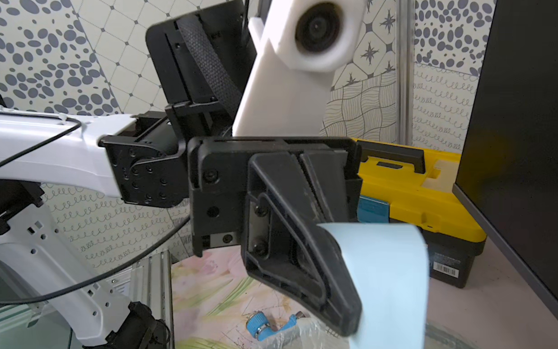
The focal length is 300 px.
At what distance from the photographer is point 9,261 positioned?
35.3 centimetres

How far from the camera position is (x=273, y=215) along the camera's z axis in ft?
0.470

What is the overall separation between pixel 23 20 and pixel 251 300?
2.021 feet

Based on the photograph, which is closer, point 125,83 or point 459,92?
point 125,83

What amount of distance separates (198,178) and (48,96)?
594 mm

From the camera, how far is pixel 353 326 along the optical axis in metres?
0.089

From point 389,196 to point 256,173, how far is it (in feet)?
1.460

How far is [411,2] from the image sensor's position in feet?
2.469

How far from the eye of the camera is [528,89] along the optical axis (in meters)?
0.308

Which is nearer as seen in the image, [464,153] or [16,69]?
[464,153]

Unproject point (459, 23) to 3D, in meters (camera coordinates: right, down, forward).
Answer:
(0.391, -0.302, 0.653)

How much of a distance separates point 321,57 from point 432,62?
0.742m

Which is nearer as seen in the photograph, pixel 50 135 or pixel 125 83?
pixel 50 135

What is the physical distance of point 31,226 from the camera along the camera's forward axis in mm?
362

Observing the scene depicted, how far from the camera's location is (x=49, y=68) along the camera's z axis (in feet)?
1.902

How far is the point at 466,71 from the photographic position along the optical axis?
671 millimetres

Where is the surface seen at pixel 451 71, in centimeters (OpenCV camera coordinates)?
(40.7, -22.4, 70.8)

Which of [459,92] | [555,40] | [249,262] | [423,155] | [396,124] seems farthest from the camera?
[396,124]

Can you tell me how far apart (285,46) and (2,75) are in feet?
2.139

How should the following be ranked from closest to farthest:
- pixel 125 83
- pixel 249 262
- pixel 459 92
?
pixel 249 262, pixel 125 83, pixel 459 92

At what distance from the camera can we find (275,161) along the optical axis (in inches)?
5.83

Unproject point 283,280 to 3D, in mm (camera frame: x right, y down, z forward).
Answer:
(2, 47, 140)

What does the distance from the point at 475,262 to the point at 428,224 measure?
17.8 centimetres
